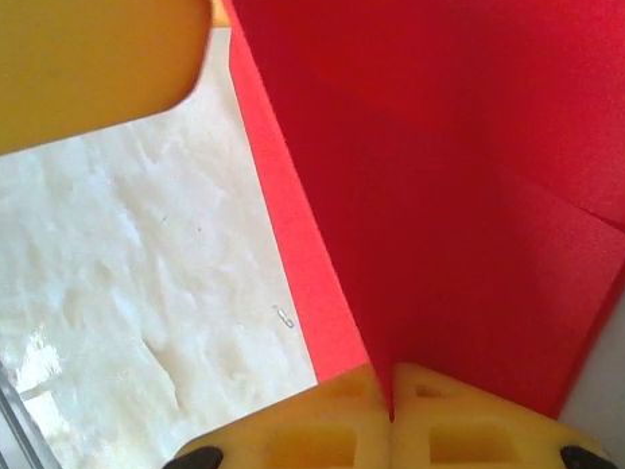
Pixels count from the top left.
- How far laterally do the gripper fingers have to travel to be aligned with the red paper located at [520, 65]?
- 1.9 cm to the right
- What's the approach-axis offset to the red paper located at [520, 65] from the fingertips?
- 0.8 cm
